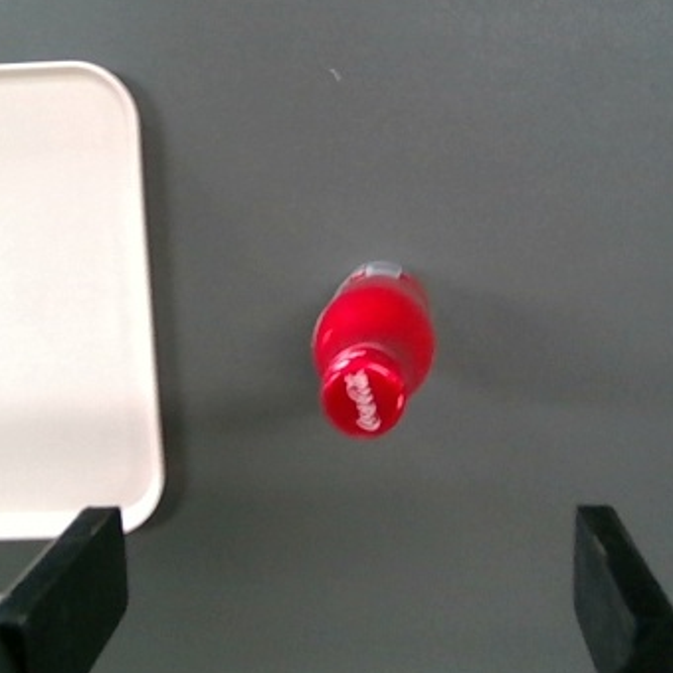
### What's the planar correction from the current tool axis to the bottle in centimetres?
0 centimeters right / 1 centimeter up

### How far does the TCP still need to travel forward to reach the level of the bottle?
a) 12 centimeters b) 3 centimeters c) 1 centimeter d) 6 centimeters
a) 12 centimeters

